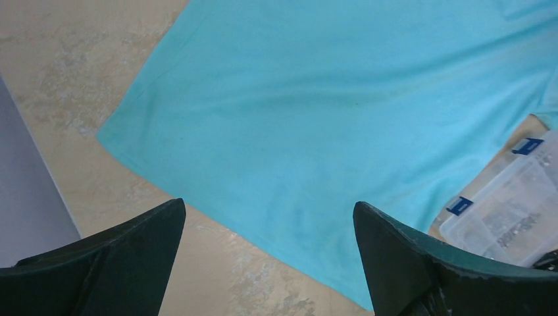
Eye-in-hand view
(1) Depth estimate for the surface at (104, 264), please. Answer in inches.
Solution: 3in
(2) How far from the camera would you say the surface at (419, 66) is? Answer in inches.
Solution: 14in
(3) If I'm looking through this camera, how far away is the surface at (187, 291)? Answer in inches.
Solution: 15in
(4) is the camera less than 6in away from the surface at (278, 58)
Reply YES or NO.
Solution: NO
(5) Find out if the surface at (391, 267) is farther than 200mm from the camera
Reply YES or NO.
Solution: NO
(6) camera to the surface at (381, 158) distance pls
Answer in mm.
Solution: 377mm
